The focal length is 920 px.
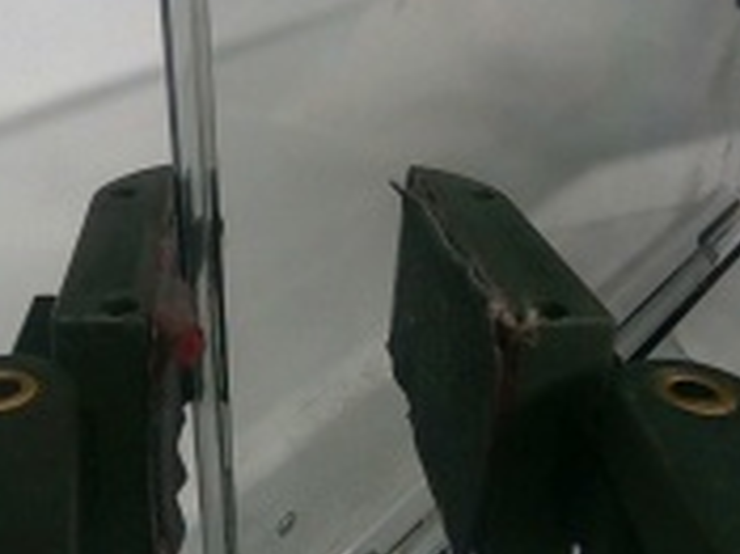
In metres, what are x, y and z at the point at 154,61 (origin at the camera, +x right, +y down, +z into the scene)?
(-0.060, -0.060, 0.246)

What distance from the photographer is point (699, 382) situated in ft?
0.248

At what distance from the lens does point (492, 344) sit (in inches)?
3.01

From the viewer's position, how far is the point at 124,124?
0.228m

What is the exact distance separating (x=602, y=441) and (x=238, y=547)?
0.166ft

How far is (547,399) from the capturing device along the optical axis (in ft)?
0.251

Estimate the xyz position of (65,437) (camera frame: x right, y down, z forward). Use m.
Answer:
(-0.021, 0.011, 0.062)

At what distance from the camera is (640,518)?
0.220 ft

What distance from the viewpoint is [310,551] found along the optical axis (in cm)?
11.8

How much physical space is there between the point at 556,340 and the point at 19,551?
0.142 feet

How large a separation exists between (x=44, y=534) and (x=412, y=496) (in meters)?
0.087

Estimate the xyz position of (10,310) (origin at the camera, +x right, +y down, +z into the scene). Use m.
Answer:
(-0.075, 0.007, 0.183)

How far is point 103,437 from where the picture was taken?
0.072m

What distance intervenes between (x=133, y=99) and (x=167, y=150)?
18 millimetres

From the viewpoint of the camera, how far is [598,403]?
7.6cm

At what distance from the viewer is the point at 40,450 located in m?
0.060

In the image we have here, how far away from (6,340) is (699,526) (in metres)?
0.151
